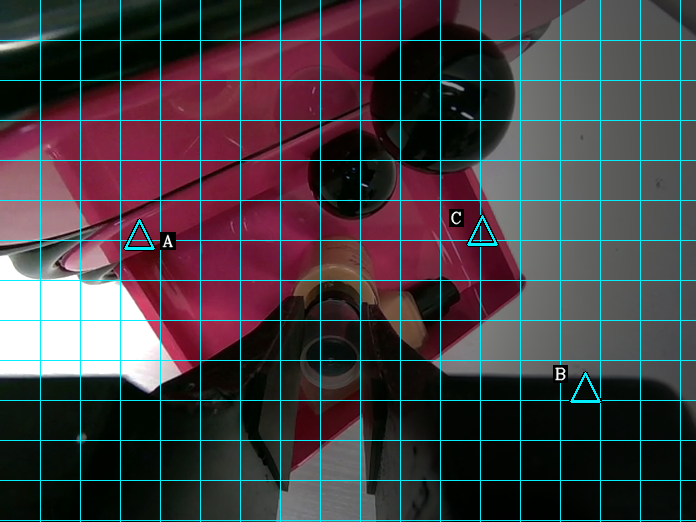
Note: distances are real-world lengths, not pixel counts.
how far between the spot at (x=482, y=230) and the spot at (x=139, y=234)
17.5 centimeters.
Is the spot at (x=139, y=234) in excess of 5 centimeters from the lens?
Yes.
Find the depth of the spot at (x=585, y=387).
3.4 centimeters.
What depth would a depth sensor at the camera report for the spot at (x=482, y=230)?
23.5 centimeters.
